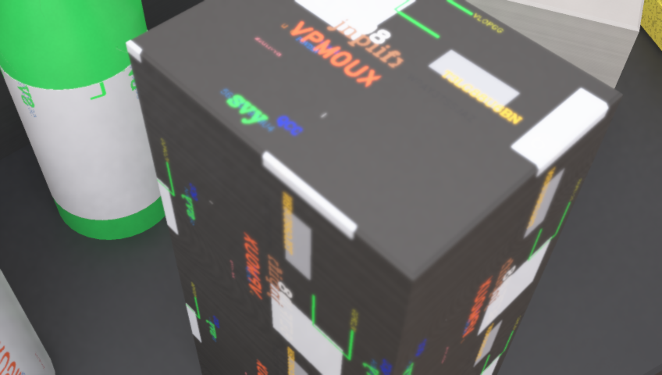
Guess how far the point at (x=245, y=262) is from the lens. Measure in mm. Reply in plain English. Around 194 millimeters.
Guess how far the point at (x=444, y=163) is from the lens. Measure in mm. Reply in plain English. Around 151 millimeters.
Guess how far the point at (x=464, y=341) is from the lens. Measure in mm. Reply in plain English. Around 197 millimeters.
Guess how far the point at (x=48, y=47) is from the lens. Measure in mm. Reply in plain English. Around 260 millimeters.
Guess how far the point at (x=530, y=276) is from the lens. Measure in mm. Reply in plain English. Around 211 millimeters.
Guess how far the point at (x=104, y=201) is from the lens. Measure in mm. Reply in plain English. Around 324 millimeters.
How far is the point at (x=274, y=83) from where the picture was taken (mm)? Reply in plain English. Roughly 164 millimeters from the viewpoint.
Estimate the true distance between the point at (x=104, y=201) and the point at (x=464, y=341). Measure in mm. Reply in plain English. The distance is about 185 millimeters.
